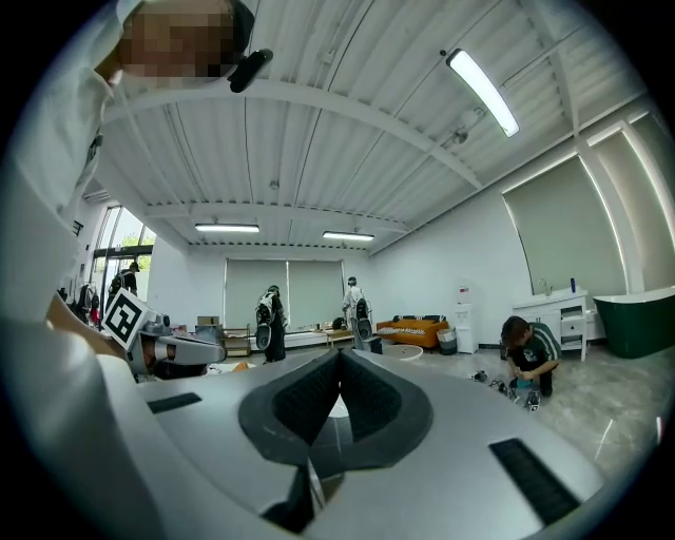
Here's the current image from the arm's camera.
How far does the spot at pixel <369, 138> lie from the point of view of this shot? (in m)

1.56 m

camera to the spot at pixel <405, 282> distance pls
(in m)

4.16 m

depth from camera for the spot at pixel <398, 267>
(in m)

4.41 m

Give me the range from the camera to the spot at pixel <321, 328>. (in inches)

182 in

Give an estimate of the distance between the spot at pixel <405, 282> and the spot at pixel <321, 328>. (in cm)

280 cm

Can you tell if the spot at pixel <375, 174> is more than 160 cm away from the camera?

yes

